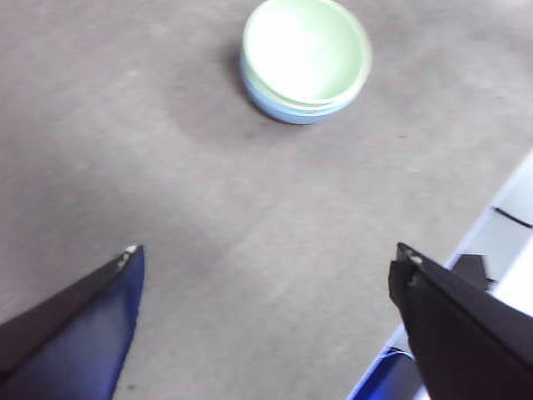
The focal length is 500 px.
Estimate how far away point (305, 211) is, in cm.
55.2
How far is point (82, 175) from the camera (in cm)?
54.1
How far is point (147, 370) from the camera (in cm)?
46.1
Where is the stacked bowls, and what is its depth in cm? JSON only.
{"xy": [305, 58], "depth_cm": 62.5}
